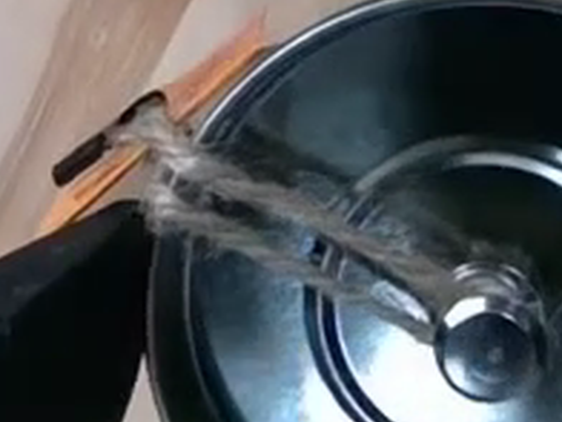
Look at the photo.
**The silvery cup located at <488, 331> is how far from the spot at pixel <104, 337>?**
~0.038 meters

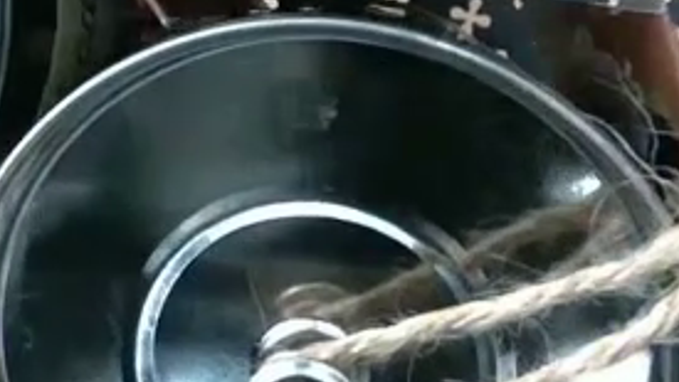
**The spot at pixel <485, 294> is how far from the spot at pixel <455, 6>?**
~0.076 meters

